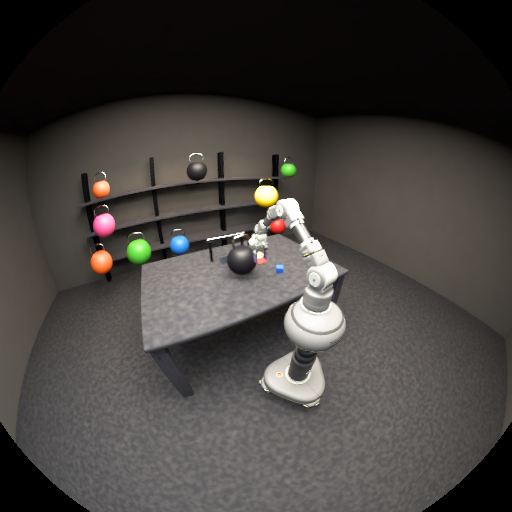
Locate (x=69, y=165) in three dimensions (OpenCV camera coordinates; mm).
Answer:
(-3052, -1481, 1608)

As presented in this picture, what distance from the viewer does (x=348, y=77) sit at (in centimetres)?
147.8

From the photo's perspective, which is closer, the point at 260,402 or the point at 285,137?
the point at 260,402

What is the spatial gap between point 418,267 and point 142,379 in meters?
4.451

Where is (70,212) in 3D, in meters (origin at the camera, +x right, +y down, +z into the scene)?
(-3.151, -0.739, 1.913)

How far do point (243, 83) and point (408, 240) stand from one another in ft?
13.292

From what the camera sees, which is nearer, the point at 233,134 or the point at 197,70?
the point at 197,70

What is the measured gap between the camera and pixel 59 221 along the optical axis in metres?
1.820

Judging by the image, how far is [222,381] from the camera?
133.4 cm

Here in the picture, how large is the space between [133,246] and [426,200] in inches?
182.82

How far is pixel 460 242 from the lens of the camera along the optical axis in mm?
1675

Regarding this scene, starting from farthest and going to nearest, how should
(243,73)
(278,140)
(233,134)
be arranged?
(278,140) → (233,134) → (243,73)

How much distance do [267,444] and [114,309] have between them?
2486mm

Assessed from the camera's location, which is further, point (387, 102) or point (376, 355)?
point (387, 102)

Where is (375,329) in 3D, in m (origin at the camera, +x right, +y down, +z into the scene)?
(1.443, 0.888, 1.770)

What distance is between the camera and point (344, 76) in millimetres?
1482

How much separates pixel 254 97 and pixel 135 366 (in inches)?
182.13

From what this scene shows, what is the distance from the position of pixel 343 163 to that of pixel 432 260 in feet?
9.146

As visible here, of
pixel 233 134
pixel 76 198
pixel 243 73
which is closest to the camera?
pixel 243 73

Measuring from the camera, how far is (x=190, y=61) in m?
1.253

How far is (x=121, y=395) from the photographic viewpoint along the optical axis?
99.8 cm

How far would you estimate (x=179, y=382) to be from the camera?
1031mm

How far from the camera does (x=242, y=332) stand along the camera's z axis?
1876mm
